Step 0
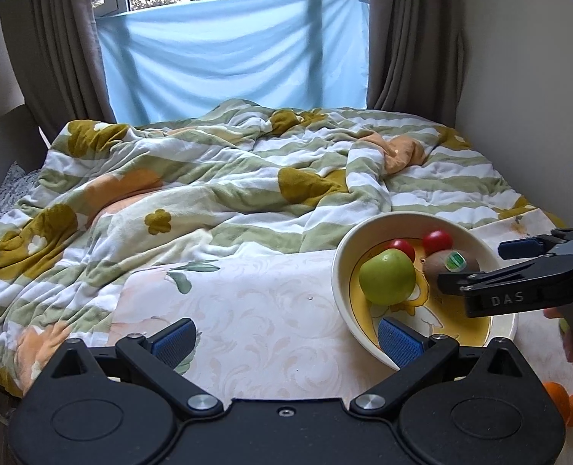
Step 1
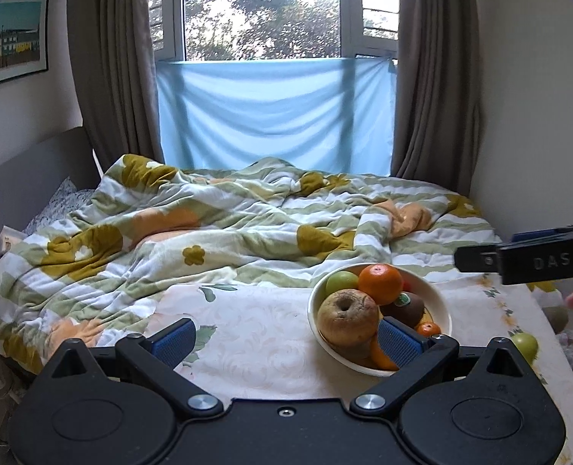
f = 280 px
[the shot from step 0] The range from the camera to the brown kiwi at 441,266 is 24 centimetres.
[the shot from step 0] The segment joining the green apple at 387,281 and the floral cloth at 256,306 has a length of 12 centimetres.
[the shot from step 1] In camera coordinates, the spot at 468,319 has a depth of 35 centimetres.
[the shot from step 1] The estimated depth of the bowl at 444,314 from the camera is 33 centimetres.
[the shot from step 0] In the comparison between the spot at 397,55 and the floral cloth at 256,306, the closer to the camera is the floral cloth at 256,306.
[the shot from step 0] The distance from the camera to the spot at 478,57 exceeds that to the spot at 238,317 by 58 centimetres.
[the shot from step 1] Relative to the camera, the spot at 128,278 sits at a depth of 72 centimetres.
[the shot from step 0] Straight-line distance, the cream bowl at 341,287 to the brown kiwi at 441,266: 10 centimetres.
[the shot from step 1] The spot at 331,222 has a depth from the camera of 95 centimetres.
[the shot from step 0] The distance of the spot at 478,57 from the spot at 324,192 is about 102 centimetres.
